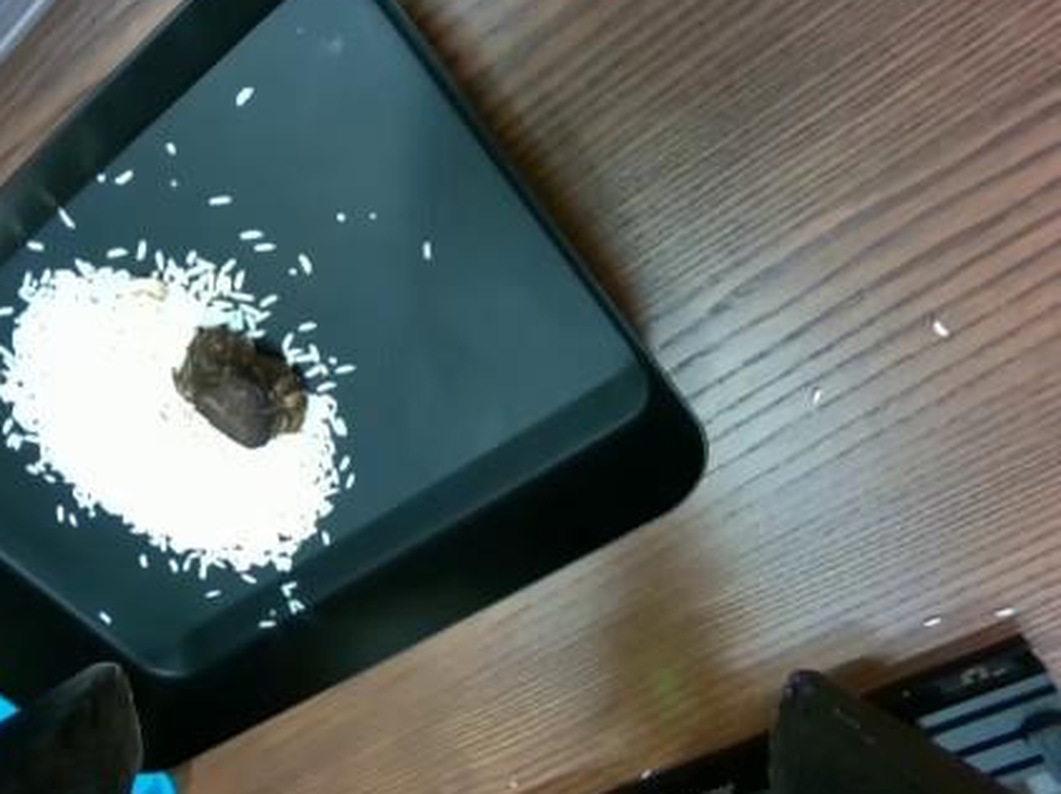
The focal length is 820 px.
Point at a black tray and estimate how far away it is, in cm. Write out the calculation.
Pixel: (521, 445)
Endpoints: (4, 189), (442, 626)
Span in pixels = √((442 - 4)² + (626 - 189)²) = 619 px
Actual span ≈ 20.0 cm
Depth = focal length × actual span / span in pixels = 820 × 20.0 / 619 = 26.5 cm
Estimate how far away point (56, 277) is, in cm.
26.0
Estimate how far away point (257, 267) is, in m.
0.255
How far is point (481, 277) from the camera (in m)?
0.254
